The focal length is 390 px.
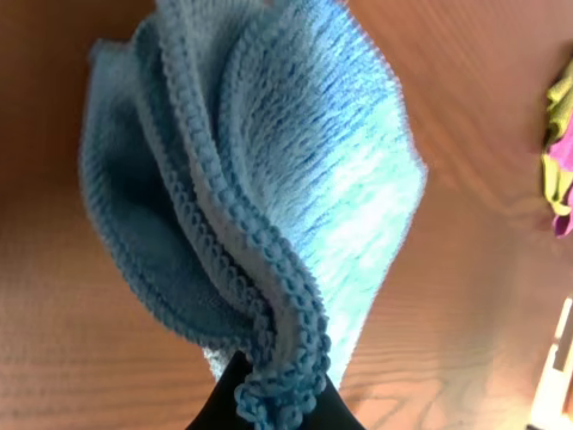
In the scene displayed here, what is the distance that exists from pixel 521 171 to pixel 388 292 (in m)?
0.247

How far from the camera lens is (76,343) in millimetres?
129

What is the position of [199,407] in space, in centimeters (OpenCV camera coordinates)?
(-4.0, 8.8, 17.4)

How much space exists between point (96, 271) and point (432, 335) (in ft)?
0.988

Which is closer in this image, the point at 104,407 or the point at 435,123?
the point at 104,407

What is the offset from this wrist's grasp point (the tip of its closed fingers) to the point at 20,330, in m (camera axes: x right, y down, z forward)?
(-0.077, 0.002, 0.021)

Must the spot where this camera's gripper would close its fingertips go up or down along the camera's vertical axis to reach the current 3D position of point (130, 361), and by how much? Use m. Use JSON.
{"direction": "down", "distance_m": 0.022}

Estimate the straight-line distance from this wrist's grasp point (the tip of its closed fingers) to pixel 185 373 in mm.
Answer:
86

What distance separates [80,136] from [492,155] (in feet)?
1.121

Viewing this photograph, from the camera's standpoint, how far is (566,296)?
76.6 cm

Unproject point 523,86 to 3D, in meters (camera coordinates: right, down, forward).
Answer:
(0.219, -0.119, 0.369)

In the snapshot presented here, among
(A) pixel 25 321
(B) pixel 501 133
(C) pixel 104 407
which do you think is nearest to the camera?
(A) pixel 25 321

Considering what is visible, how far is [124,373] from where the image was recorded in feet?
0.472

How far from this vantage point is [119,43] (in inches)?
4.66

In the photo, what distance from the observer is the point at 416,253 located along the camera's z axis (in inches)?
11.34

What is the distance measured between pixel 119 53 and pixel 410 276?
0.243 m

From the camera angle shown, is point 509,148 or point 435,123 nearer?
point 435,123

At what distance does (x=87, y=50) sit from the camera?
0.113 metres

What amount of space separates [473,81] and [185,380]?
0.924 feet

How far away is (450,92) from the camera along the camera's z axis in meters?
0.274

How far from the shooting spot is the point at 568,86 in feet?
1.394

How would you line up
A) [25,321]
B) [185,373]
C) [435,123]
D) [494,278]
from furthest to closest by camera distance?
[494,278] > [435,123] > [185,373] > [25,321]

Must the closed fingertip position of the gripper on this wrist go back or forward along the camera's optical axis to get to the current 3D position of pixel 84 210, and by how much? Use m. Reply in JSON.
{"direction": "forward", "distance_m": 0.027}

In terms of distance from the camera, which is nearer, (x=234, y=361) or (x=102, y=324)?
(x=234, y=361)

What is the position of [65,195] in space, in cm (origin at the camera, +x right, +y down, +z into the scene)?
(-6.9, -0.6, 11.7)

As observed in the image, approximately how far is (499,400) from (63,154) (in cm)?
65.9

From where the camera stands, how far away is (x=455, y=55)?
0.268 m
